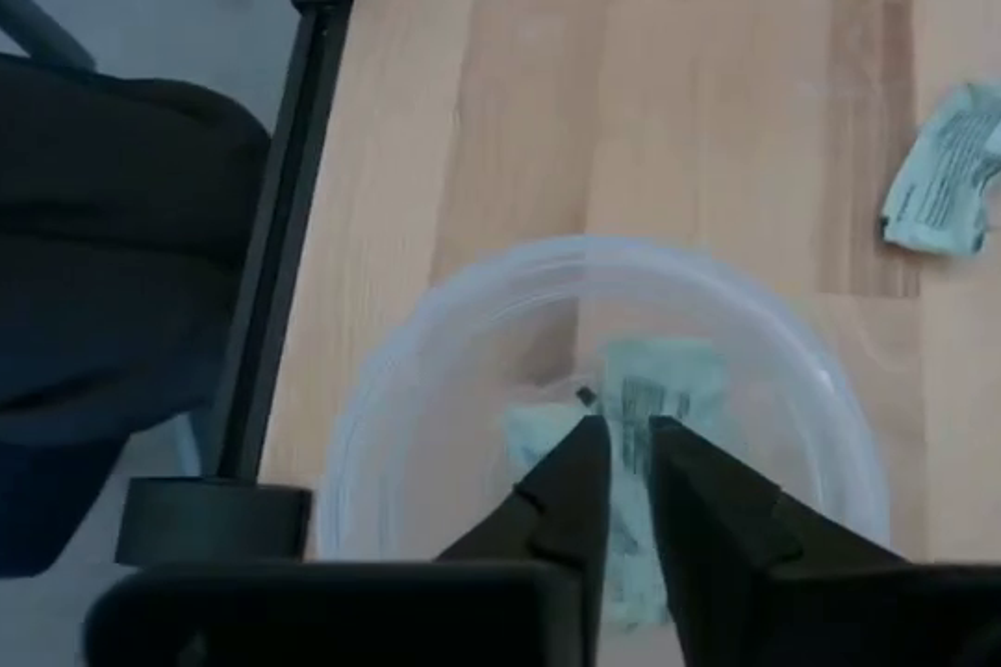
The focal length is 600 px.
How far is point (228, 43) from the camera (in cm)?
124.2
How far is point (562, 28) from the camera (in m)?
0.20
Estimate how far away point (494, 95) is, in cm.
19.4
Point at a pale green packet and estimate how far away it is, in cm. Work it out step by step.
Location: (998, 121)
Edge pixels: (923, 126), (999, 179)
Apparent size = √((999 − 923)² + (179 − 126)²) = 93 px
Real size ≈ 2.4 cm
Depth = focal length × real size / apparent size = 600 × 2.4 / 93 = 15.5 cm
